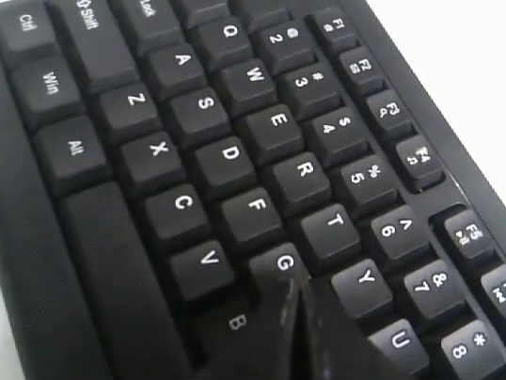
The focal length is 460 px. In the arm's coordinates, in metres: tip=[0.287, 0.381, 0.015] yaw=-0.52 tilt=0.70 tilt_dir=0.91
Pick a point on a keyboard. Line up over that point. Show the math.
Keyboard: pixel (240, 143)
Going straight down, the gripper lands at: (296, 338)
Offset right in the picture ~ -0.018 m
Offset up in the picture ~ 0.058 m
Picture right, in the arm's axes = (cos(yaw), sin(yaw)) = (cos(-0.52), sin(-0.52)) = (0.868, -0.497)
Picture up, in the arm's axes = (-sin(yaw), cos(yaw)) = (0.497, 0.868)
Move = offset right * picture right + offset up * picture up = -0.018 * (0.868, -0.497) + 0.058 * (0.497, 0.868) = (0.013, 0.059) m
Goal = tip + move = (0.287, 0.381) + (0.013, 0.059) = (0.300, 0.440) m
Distance to move = sqrt(0.013**2 + 0.059**2) = 0.060 m
Lined up to begin with (within 0.02 m)? 0.060 >= 0.02, so no
